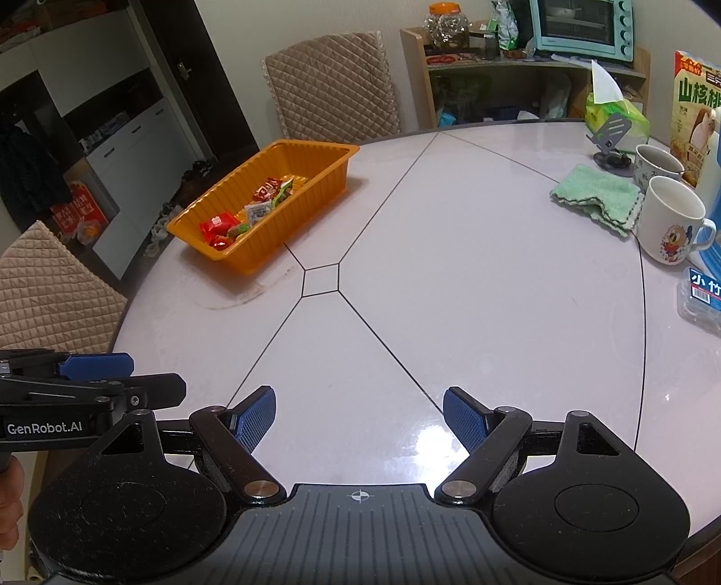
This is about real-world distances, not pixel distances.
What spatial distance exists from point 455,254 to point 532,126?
429 millimetres

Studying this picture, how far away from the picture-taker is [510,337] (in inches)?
11.63

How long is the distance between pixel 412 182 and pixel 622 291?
0.34 meters

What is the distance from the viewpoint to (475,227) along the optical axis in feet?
1.30

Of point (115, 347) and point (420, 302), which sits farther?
point (115, 347)

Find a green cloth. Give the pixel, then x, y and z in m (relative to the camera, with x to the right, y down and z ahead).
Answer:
(595, 198), at (0.299, -0.143, 0.335)

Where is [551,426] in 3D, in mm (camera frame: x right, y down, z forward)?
(54, 33, 80)

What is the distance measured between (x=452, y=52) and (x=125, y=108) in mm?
2557

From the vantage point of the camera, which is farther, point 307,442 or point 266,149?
point 266,149

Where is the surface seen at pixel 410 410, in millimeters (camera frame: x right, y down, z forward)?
(42, 86, 280)

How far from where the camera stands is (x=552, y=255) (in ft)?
1.12

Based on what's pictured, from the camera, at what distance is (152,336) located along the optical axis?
1.389ft

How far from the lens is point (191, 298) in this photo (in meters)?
0.45

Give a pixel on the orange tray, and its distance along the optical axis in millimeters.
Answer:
(293, 216), 450 millimeters

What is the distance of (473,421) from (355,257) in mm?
332

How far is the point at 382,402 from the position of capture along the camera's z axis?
29.1cm

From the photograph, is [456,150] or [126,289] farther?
[126,289]

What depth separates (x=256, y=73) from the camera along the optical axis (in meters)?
1.10

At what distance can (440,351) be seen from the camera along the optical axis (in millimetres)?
308
